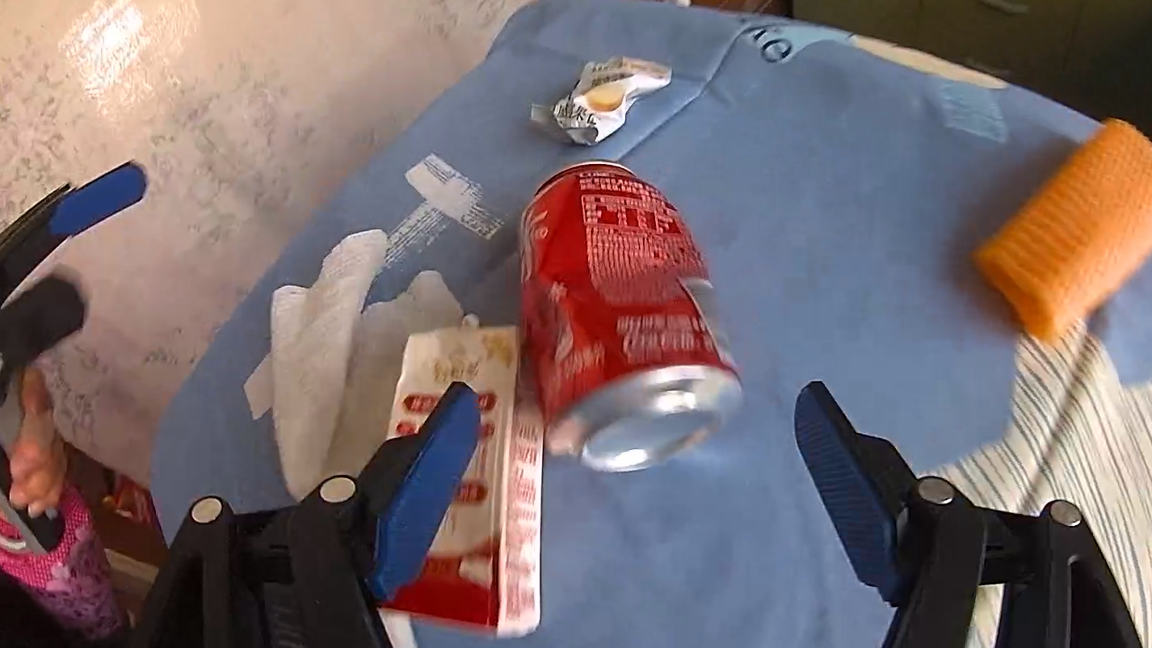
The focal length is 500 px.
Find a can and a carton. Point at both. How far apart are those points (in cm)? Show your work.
Can: pixel (625, 292), depth: about 15.5 cm
Carton: pixel (502, 502), depth: about 14.3 cm
Difference in the image plane: about 7.8 cm
Depth difference = 15.5 - 14.3 = 1.2 cm
Total distance = sqrt(difference in the image plane^2 + depth difference^2) = sqrt(7.8^2 + 1.2^2) = 7.9 cm
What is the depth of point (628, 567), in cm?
15.3
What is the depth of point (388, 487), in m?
0.07
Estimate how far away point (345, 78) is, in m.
0.71
